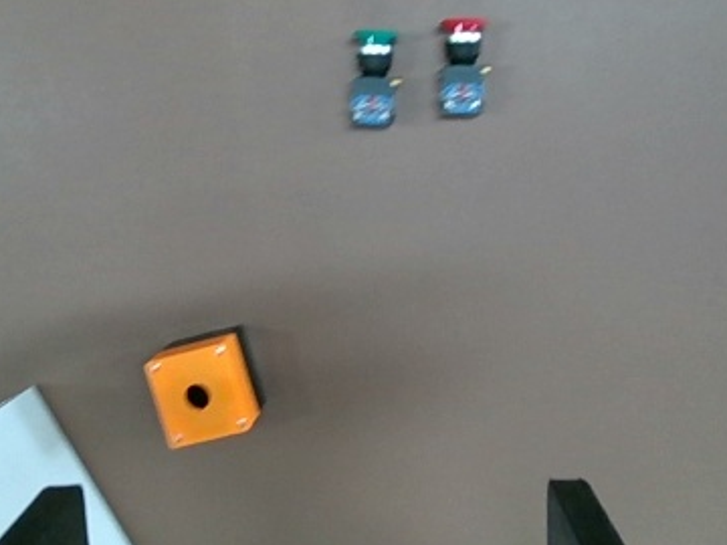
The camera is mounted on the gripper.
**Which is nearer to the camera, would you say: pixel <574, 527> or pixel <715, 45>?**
Pixel <574, 527> is nearer the lens.

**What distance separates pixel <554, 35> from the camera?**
64.0cm or so.

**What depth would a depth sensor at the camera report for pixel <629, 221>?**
Close to 66.5cm.

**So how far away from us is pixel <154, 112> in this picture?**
Depth: 68.5cm.

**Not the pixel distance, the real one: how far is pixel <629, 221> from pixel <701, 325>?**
Roughly 11.2cm in a straight line.

